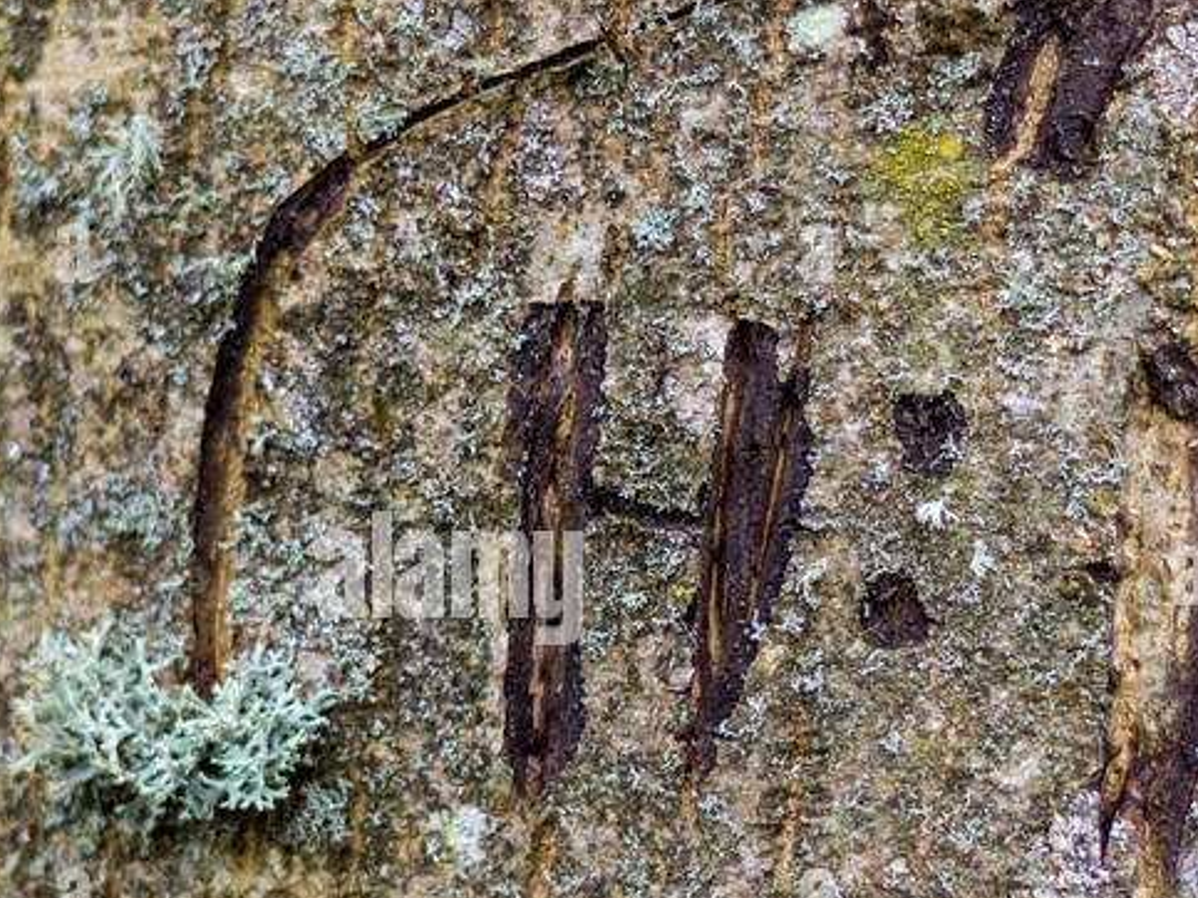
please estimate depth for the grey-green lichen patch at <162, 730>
385 millimetres
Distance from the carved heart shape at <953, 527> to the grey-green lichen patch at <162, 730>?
91 millimetres
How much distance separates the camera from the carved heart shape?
377 millimetres
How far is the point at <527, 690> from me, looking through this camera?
381 millimetres
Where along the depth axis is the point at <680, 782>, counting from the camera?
379 millimetres
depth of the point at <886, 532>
377 millimetres
